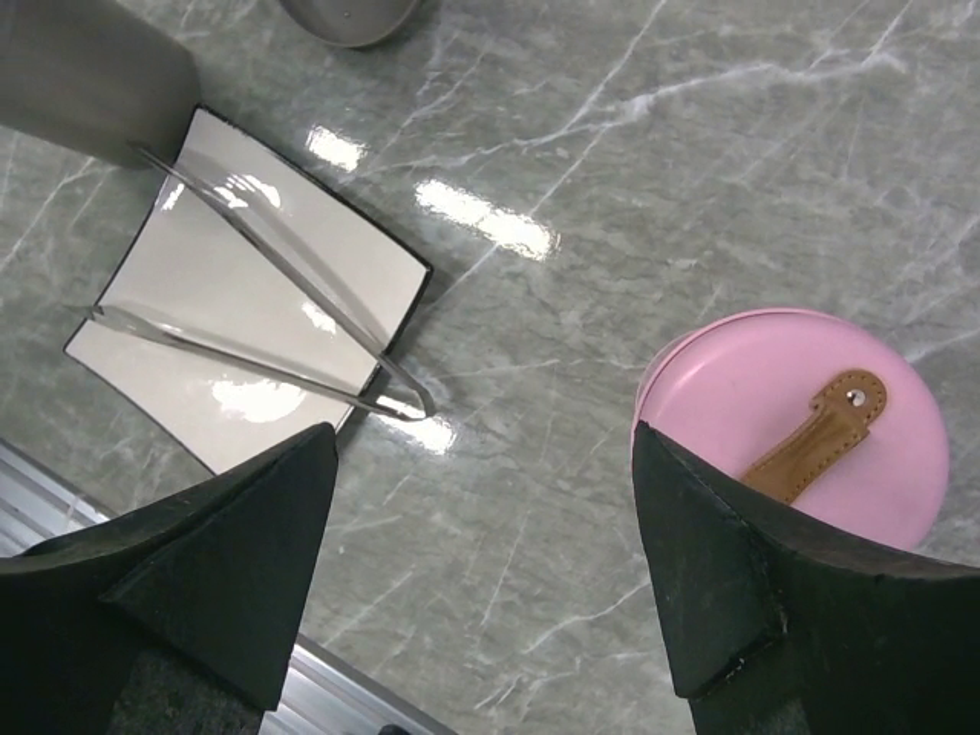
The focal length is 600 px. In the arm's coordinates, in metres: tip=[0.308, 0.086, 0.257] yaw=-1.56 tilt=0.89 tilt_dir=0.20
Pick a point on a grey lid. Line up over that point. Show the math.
Grey lid: at (362, 26)
Going straight down, the gripper lands at: (583, 389)
Offset right in the image ≈ -0.152 m
Offset up in the image ≈ 0.252 m
Image right, in the arm's axes = (cos(yaw), sin(yaw)) = (cos(-1.56), sin(-1.56)) = (0.011, -1.000)
Image up, in the arm's axes = (-sin(yaw), cos(yaw)) = (1.000, 0.011)
Move = offset right · image right + offset up · image up = -0.152 · (0.011, -1.000) + 0.252 · (1.000, 0.011) = (0.250, 0.155) m
Goal = tip + move = (0.308, 0.086) + (0.250, 0.155) = (0.558, 0.241) m
Distance to move = √(0.250² + 0.155²) = 0.294 m
Lined up to begin with (within 0.02 m)? 0.294 ≥ 0.02, so no
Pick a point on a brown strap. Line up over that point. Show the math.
Brown strap: at (852, 398)
Going straight down, the gripper lands at: (583, 389)
Offset right in the image ≈ 0.109 m
Offset up in the image ≈ 0.007 m
Image right, in the arm's axes = (cos(yaw), sin(yaw)) = (cos(-1.56), sin(-1.56)) = (0.011, -1.000)
Image up, in the arm's axes = (-sin(yaw), cos(yaw)) = (1.000, 0.011)
Move = offset right · image right + offset up · image up = 0.109 · (0.011, -1.000) + 0.007 · (1.000, 0.011) = (0.008, -0.109) m
Goal = tip + move = (0.308, 0.086) + (0.008, -0.109) = (0.316, -0.023) m
Distance to move = √(0.008² + (-0.109)²) = 0.109 m
Lined up to begin with (within 0.02 m)? 0.109 ≥ 0.02, so no
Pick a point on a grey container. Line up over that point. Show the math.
Grey container: at (97, 83)
Going straight down, the gripper lands at: (583, 389)
Offset right in the image ≈ -0.293 m
Offset up in the image ≈ 0.192 m
Image right, in the arm's axes = (cos(yaw), sin(yaw)) = (cos(-1.56), sin(-1.56)) = (0.011, -1.000)
Image up, in the arm's axes = (-sin(yaw), cos(yaw)) = (1.000, 0.011)
Move = offset right · image right + offset up · image up = -0.293 · (0.011, -1.000) + 0.192 · (1.000, 0.011) = (0.189, 0.295) m
Goal = tip + move = (0.308, 0.086) + (0.189, 0.295) = (0.497, 0.381) m
Distance to move = √(0.189² + 0.295²) = 0.350 m
Lined up to begin with (within 0.02 m)? 0.350 ≥ 0.02, so no
